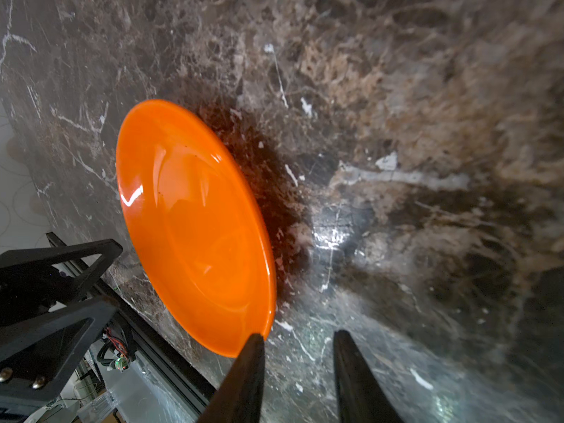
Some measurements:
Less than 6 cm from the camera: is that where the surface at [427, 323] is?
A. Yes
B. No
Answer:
B. No
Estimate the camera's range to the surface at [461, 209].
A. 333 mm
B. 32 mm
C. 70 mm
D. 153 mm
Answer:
C. 70 mm
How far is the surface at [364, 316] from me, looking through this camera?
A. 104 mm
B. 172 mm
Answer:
A. 104 mm
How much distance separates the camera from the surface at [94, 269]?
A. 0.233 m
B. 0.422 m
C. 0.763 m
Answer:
A. 0.233 m
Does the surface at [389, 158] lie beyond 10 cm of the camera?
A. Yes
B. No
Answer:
B. No
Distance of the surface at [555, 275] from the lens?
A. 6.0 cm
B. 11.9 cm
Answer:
A. 6.0 cm
